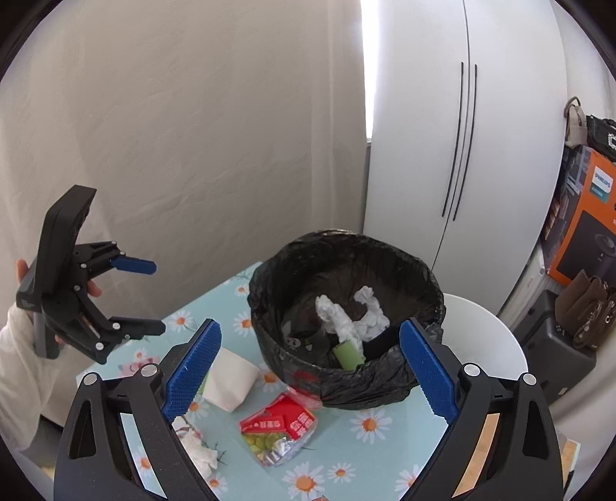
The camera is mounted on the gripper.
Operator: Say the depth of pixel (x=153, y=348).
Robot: 396 millimeters, roughly.
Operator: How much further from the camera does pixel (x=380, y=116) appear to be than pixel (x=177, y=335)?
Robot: Around 604 millimeters deeper.
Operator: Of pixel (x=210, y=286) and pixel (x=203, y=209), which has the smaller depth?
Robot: Pixel (x=203, y=209) is the nearer one.
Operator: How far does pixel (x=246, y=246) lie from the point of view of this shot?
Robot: The depth is 852 millimeters.
